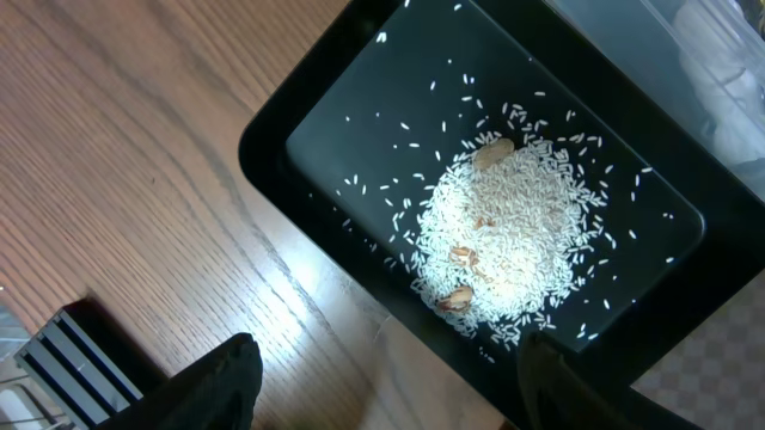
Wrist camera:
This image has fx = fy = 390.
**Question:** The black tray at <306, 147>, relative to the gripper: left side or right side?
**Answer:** Going by the photo, left.

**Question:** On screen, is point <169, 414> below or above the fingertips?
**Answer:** In the image, point <169, 414> is below the fingertips.

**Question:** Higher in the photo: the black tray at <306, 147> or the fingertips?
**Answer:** The black tray at <306, 147> is higher in the photo.

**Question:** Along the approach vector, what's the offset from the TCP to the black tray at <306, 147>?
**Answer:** Approx. 7.5 in.

